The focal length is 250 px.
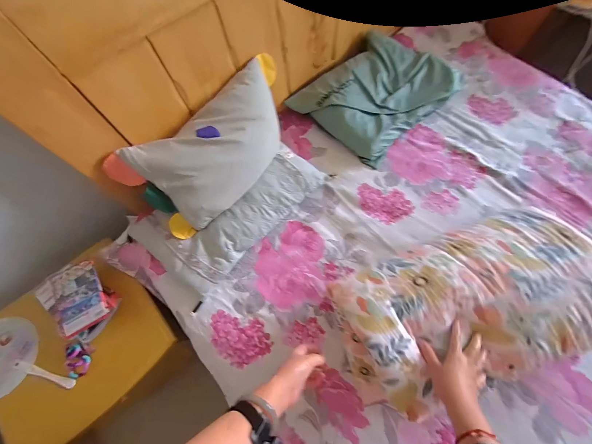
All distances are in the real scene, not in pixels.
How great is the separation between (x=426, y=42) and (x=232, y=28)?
2.770 ft

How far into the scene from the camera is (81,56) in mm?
438

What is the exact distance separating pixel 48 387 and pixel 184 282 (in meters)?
0.403

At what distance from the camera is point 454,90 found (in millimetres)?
865

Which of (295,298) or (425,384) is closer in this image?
(425,384)

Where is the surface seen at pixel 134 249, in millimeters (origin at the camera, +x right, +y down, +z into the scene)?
(-452, 77, 708)

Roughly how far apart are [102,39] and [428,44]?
111.0 centimetres

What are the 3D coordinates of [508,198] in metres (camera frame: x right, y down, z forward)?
(0.657, -0.073, 0.784)

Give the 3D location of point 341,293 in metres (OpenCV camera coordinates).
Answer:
(0.103, 0.163, 0.573)

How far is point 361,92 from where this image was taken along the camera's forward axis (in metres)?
0.805

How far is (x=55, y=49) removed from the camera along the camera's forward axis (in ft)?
1.340

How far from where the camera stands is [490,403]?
2.000 feet

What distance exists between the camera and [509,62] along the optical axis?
3.159ft

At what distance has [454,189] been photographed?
30.87 inches

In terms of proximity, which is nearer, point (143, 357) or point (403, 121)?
point (143, 357)

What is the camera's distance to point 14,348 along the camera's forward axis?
0.647m

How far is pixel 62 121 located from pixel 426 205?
898mm

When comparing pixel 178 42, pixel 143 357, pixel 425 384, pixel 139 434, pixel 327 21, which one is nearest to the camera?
pixel 425 384

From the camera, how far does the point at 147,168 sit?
0.583 m

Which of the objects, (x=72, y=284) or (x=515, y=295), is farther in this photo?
(x=72, y=284)

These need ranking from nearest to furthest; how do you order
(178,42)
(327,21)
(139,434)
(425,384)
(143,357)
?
(425,384)
(178,42)
(143,357)
(327,21)
(139,434)

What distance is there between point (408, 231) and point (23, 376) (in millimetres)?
1062

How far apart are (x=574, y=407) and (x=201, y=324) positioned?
0.909 meters
